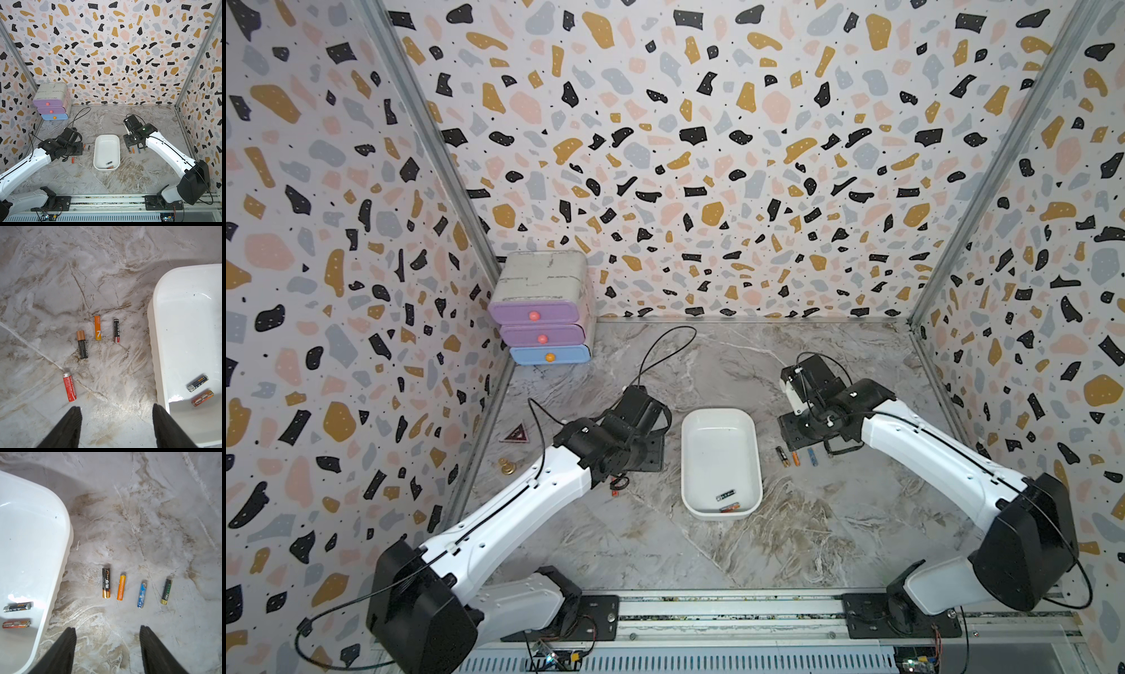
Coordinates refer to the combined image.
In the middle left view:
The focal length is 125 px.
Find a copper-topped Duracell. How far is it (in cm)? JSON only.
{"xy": [82, 344], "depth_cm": 22.2}
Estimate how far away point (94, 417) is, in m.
0.230
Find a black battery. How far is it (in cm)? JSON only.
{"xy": [198, 383], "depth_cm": 23.9}
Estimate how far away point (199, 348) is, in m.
0.248
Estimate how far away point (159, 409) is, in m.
0.085
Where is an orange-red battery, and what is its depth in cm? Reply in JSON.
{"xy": [202, 398], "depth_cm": 23.8}
